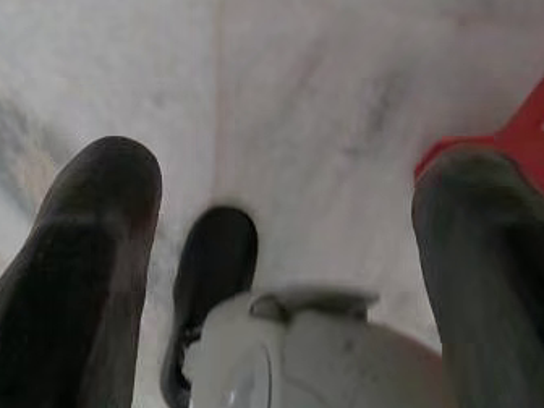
> how far away is the surface at x=399, y=83 from the camera in this shot
(Unit: inches)
approx. 25.9 in
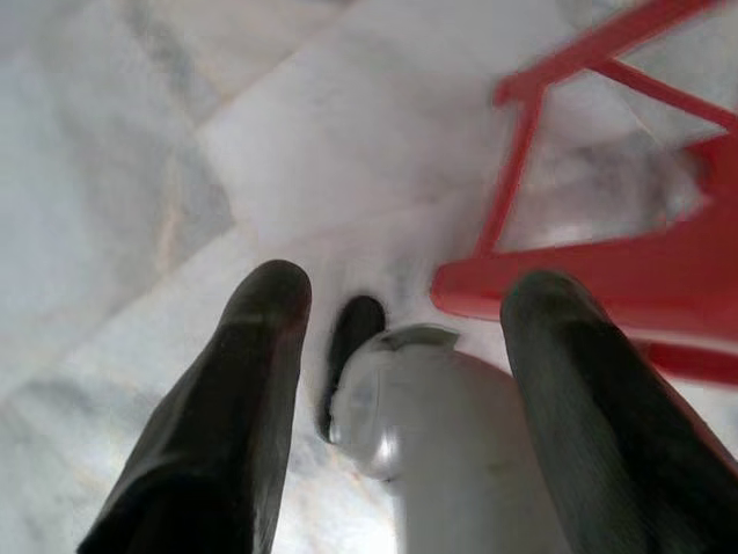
> how far away is the surface at x=629, y=202 from the camera in this shot
(Unit: inches)
approx. 26.8 in
